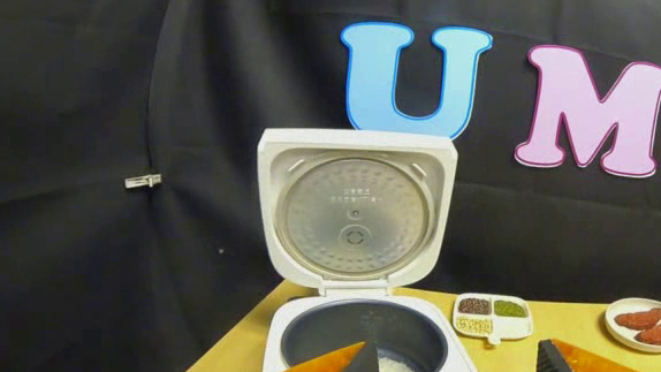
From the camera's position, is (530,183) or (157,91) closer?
(530,183)

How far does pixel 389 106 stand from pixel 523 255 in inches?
19.60

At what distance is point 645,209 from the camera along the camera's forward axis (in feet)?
2.030

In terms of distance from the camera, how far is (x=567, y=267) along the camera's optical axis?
0.722 m

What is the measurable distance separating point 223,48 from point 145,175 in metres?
0.415

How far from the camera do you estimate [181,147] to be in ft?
3.063

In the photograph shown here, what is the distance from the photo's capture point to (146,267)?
917mm

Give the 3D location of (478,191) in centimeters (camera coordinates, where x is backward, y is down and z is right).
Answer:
(-75.6, 1.5, 32.1)

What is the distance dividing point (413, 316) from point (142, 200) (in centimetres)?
77.5

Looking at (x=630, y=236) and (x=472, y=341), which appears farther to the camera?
(x=630, y=236)

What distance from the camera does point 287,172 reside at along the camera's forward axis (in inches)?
17.20

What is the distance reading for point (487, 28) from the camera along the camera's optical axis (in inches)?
26.13

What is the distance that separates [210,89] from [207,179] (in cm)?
25.6

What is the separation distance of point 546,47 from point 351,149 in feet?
1.796

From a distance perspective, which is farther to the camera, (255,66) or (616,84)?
(255,66)

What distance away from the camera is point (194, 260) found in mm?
1008

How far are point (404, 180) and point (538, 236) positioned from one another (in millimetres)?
498

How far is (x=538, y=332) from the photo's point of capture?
0.575 m

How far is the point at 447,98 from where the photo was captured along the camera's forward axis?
2.397ft

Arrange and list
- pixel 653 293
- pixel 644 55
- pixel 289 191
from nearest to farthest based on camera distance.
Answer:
pixel 289 191
pixel 644 55
pixel 653 293

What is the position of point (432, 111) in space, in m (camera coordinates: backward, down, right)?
(-0.748, -0.183, 0.212)

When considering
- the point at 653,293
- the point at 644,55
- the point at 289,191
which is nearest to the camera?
the point at 289,191

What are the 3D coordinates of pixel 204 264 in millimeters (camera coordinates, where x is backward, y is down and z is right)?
(-1015, 249, -381)
